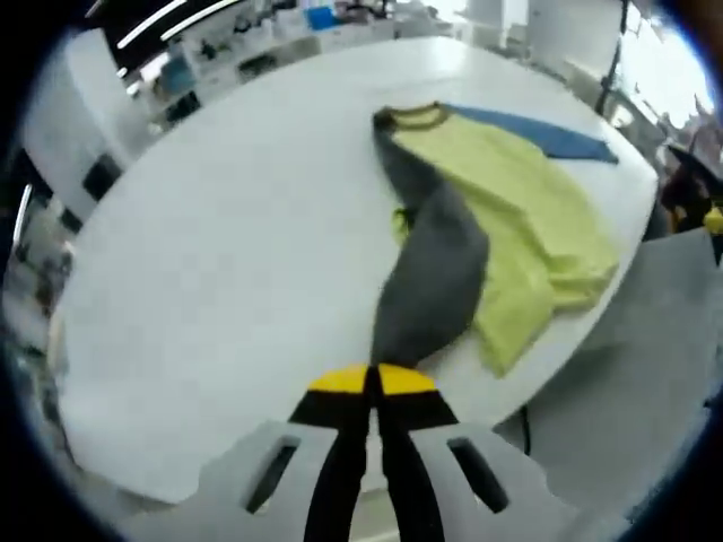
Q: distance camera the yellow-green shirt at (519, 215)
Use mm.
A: 232 millimeters.
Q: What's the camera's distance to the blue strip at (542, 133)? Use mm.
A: 333 millimeters.
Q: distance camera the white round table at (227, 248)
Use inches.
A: 11.0 inches.
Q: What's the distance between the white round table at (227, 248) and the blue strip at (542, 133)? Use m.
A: 0.583 meters.
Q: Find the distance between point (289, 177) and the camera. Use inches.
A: 12.8 inches.
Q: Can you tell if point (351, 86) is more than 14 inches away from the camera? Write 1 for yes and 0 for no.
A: 1
